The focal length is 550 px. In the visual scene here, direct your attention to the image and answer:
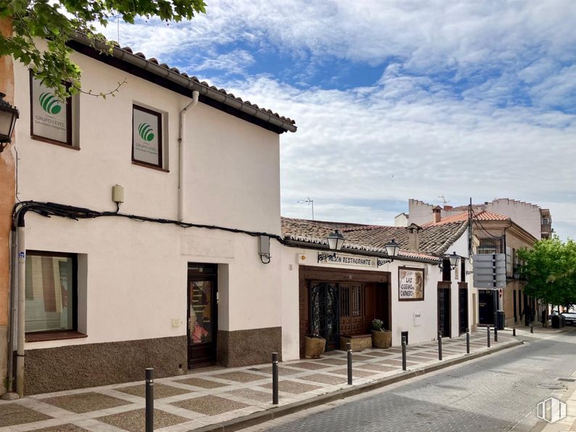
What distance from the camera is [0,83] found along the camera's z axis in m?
8.14

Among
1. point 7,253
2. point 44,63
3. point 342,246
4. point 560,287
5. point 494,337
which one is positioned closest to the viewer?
point 44,63

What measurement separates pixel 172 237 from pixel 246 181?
2812 mm

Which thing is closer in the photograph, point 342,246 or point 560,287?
point 342,246

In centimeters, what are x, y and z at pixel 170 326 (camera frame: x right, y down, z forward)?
(-232, 219, 1082)

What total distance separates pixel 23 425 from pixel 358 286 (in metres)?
12.8

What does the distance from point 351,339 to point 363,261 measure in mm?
2499

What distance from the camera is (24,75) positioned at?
8.48 m

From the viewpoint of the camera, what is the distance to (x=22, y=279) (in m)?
8.20

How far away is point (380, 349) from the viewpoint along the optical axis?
57.9ft

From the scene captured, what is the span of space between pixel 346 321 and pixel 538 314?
38.8 meters

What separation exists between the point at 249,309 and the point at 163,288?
110 inches

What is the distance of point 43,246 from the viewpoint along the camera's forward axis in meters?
8.60

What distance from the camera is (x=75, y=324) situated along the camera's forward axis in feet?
30.7

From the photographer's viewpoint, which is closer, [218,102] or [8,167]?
[8,167]

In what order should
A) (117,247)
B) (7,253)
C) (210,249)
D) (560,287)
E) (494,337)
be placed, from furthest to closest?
1. (560,287)
2. (494,337)
3. (210,249)
4. (117,247)
5. (7,253)

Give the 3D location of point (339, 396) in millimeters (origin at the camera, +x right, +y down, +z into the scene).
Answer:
(933, 3294, 9953)

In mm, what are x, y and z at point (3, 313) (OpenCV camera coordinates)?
(-4167, 1423, 7988)

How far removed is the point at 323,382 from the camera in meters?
10.9

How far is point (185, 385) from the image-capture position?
9969 mm

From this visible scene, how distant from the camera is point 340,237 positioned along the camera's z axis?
48.0ft

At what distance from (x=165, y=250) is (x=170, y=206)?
2.91ft

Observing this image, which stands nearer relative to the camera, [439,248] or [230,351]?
[230,351]
